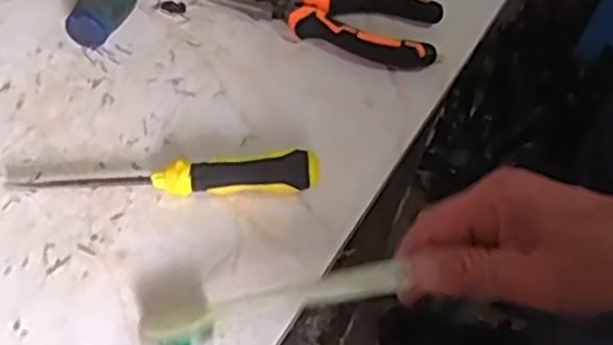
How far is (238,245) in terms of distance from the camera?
1.294 ft

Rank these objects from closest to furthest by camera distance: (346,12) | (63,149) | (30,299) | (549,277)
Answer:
(549,277) < (30,299) < (63,149) < (346,12)

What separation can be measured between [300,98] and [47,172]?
0.15 meters

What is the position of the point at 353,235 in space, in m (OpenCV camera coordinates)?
(0.025, 0.033, 0.404)

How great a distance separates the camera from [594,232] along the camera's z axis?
32.4 cm

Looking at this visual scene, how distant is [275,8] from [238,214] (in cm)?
14.4

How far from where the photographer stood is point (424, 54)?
0.45m

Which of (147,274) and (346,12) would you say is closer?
(147,274)

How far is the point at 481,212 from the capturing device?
343mm

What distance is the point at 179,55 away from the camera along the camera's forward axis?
45.9 cm

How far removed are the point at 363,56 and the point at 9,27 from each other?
0.21m

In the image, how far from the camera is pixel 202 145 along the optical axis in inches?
16.72

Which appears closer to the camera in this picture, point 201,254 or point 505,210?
point 505,210

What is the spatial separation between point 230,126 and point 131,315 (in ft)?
0.40

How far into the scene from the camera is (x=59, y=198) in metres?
0.40

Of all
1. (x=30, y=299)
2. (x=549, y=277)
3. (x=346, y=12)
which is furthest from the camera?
(x=346, y=12)

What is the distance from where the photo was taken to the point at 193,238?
393 mm

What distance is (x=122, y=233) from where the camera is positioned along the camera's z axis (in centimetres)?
39.0

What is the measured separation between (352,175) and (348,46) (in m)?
0.09

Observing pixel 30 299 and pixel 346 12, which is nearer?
pixel 30 299

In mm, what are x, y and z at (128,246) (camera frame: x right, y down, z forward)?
(-88, 36, 387)

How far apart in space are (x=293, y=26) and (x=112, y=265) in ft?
0.60

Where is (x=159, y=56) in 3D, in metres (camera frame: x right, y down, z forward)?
(-0.089, -0.071, 0.458)
